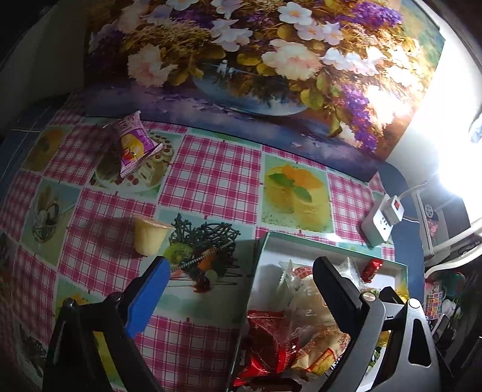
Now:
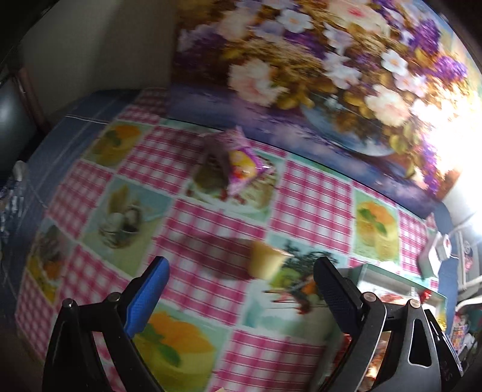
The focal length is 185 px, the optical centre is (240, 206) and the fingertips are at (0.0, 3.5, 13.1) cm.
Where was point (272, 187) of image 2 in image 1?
[167, 163]
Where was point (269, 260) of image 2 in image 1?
[147, 234]
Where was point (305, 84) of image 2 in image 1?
[194, 56]
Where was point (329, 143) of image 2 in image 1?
[227, 110]
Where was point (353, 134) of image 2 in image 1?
[253, 96]
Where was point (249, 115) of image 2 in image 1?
[147, 98]
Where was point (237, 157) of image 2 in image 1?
[127, 140]
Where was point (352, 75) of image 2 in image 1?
[242, 36]
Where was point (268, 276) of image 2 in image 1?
[153, 252]
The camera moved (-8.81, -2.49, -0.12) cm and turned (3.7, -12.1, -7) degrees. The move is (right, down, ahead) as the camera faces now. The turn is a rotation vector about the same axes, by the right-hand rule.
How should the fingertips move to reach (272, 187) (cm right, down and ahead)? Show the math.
Same point in image 1: (167, 163)
Lens distortion: too large to triangulate
Depth by eye ≈ 25.6 cm
Right of the camera ≈ 4.6 cm
Down from the camera ≈ -2.8 cm
From the fingertips = (right, down, depth) - fingertips = (4.6, -2.8, 25.6) - (0.0, 3.5, 13.1) = (4.6, -6.3, 12.5) cm
Between the fingers? no
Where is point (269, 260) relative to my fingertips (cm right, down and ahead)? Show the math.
Same point in image 1: (147, 234)
Lens distortion: too large to triangulate
Depth by eye ≈ 17.7 cm
Right of the camera ≈ 2.9 cm
Down from the camera ≈ 5.3 cm
From the fingertips = (right, down, depth) - fingertips = (2.9, 5.3, 17.7) - (0.0, 3.5, 13.1) = (2.9, 1.8, 4.6) cm
Between the fingers? no
